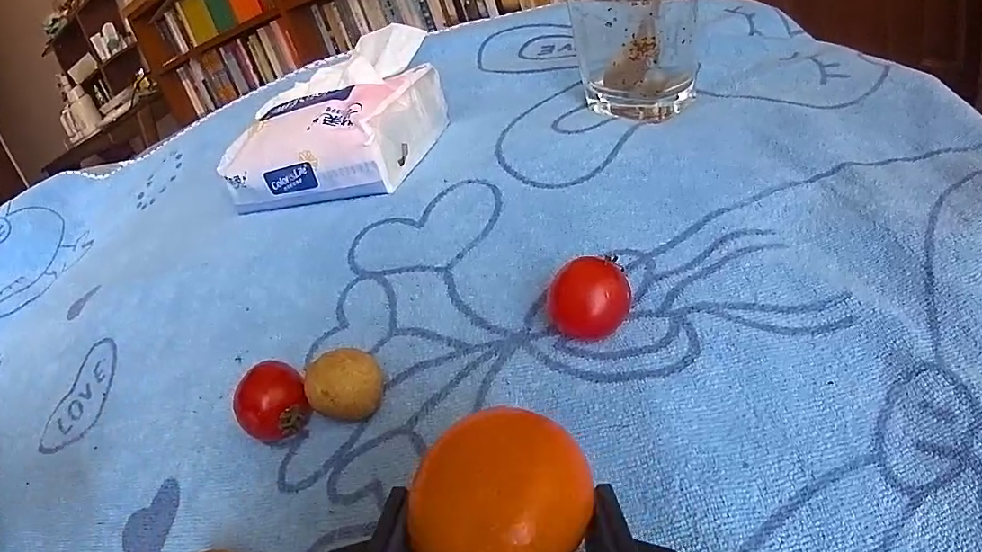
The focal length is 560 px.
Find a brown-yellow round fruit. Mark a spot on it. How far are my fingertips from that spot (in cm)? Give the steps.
Where the fingertips would meet: pixel (506, 512), depth ≈ 12.9 cm
Brown-yellow round fruit: pixel (343, 378), depth ≈ 17.6 cm
Ahead = object depth - fingertip depth = 17.6 - 12.9 = 4.7 cm
Right of the fingertips ≈ -5.3 cm
Down from the fingertips ≈ -3.0 cm
Total distance = sqrt(ahead^2 + right^2 + down^2) = sqrt(4.7^2 + (-5.3)^2 + (-3.0)^2) = 7.7 cm
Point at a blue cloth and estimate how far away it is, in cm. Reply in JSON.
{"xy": [888, 386], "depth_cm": 13.9}
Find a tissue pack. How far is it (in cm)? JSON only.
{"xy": [343, 142], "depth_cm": 26.7}
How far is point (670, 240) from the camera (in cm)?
20.7
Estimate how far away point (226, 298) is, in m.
0.26
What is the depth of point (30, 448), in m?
0.23
